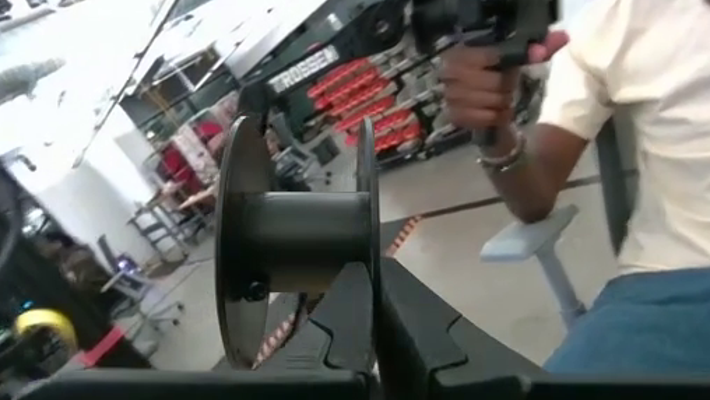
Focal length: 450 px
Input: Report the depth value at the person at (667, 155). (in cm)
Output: 73.3 cm.
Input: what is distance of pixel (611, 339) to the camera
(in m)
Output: 0.615 m.
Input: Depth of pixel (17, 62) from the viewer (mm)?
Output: 4143 mm.
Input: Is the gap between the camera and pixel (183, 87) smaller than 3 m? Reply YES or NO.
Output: NO.
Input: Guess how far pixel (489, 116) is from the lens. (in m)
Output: 0.450 m.
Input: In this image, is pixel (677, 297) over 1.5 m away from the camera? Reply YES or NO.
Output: NO.
